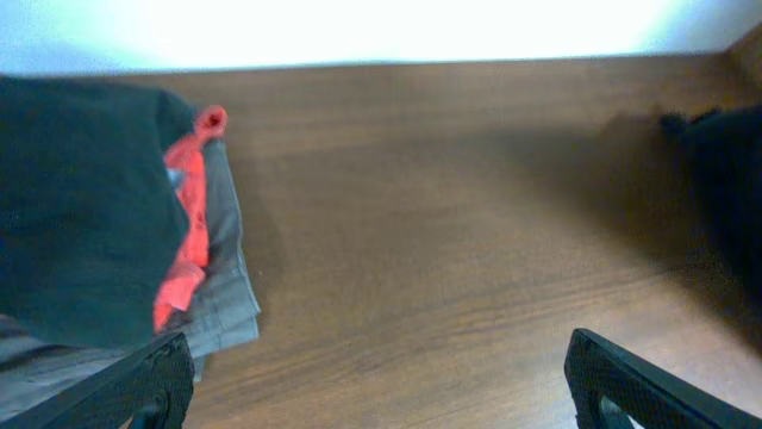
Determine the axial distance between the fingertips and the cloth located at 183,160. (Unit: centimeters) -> Approx. 30.3cm.
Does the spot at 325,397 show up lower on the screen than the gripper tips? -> Yes.
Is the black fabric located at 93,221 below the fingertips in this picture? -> No.
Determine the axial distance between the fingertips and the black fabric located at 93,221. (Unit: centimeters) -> Approx. 18.2cm.
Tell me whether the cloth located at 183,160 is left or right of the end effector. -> Left.
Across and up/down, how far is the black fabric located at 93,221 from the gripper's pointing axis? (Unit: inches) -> You'd move 8.5in left and 2.2in down.
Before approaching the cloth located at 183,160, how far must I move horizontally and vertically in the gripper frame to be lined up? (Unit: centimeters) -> The gripper should go 20.2cm left and 4.9cm down.
